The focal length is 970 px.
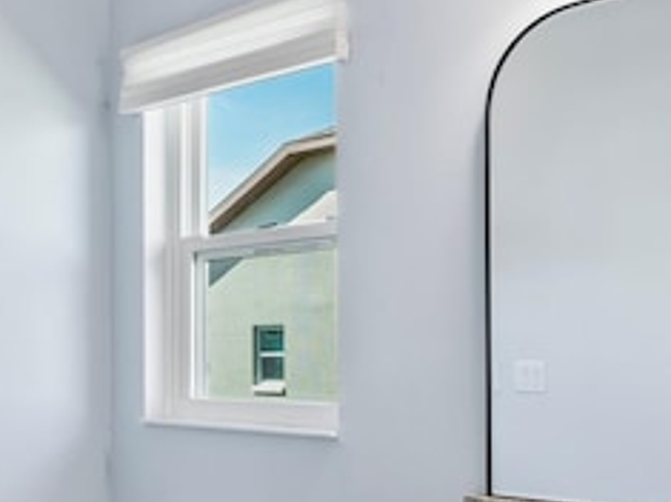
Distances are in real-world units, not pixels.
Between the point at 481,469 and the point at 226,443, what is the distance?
0.71 meters

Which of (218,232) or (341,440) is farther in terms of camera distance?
(218,232)

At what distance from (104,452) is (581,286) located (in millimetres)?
1437

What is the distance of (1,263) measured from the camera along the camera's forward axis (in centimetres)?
240

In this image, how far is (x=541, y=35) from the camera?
73.4 inches

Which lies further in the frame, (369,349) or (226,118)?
(226,118)

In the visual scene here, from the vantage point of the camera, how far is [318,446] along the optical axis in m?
2.14

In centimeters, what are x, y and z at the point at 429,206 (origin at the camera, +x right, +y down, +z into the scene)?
(19, -8, 201)

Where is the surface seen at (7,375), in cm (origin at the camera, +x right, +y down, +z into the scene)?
(-83, 31, 238)

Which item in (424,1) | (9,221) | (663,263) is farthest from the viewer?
(9,221)

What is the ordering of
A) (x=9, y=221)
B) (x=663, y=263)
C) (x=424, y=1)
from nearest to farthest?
(x=663, y=263)
(x=424, y=1)
(x=9, y=221)

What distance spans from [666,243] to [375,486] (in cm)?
76

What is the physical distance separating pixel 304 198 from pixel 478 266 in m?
0.60

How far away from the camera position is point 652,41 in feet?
5.72

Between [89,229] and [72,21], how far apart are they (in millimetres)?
560

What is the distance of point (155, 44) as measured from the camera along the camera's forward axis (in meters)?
2.53

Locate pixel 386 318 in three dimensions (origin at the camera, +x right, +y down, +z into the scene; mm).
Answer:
(104, 145, 2057)

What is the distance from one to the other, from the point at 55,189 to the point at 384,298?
1.00 metres

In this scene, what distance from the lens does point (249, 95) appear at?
253 cm

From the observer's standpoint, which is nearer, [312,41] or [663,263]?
[663,263]

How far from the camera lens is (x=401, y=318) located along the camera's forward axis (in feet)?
6.66

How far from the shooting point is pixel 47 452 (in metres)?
2.46

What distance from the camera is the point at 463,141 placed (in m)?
1.96
